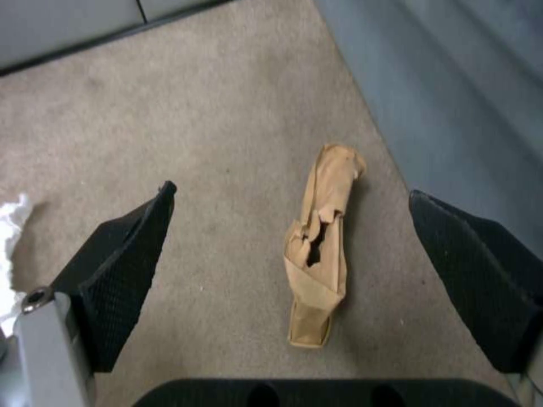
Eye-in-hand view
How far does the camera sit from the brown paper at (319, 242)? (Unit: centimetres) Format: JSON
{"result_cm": 28.0}
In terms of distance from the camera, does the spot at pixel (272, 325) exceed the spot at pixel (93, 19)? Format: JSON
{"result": false}
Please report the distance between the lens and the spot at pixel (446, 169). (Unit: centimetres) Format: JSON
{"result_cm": 25.2}
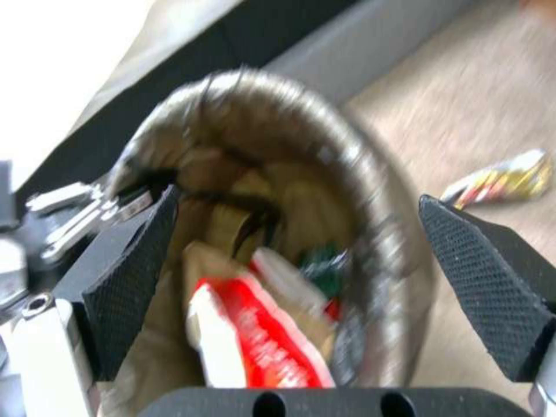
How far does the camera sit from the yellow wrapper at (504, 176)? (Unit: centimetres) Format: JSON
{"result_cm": 50.4}
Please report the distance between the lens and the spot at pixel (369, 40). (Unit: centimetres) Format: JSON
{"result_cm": 69.7}
